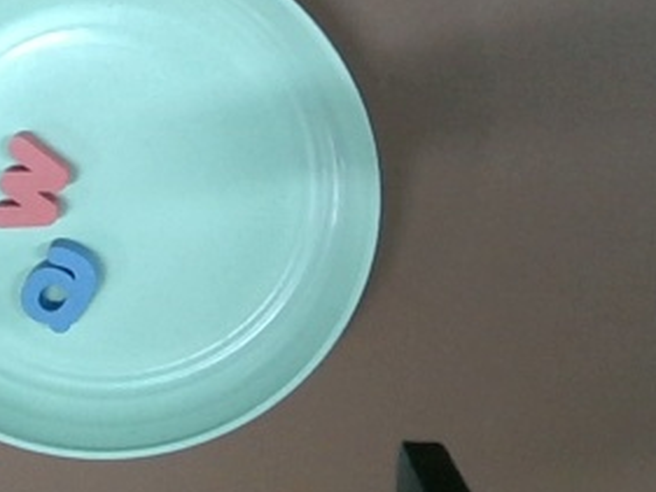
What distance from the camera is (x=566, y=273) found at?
14.50 inches

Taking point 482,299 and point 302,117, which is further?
point 482,299

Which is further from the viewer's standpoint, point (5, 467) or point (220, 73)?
point (5, 467)

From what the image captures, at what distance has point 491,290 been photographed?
367 millimetres

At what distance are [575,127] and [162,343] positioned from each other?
175 mm

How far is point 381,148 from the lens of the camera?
34.0cm

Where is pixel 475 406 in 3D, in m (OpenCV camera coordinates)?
(0.057, 0.063, 0.386)

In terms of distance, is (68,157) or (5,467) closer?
(68,157)

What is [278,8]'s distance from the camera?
0.291 m

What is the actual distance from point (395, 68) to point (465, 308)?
0.100 m

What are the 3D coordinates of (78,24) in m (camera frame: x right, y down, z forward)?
(-0.086, -0.077, 0.301)

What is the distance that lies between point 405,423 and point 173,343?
0.101m

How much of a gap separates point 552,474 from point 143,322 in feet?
0.597

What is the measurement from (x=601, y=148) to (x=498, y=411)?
114 mm

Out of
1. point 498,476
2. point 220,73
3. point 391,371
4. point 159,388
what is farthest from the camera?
point 498,476

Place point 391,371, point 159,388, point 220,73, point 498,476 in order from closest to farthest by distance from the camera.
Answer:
point 220,73, point 159,388, point 391,371, point 498,476

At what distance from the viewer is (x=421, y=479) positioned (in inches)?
5.65

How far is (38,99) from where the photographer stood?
310 millimetres

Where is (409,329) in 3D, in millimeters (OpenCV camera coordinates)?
(31, 32, 369)

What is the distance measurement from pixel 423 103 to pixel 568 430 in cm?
15.2

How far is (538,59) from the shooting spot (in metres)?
0.335

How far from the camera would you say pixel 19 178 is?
0.316 m

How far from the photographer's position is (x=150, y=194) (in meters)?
0.329
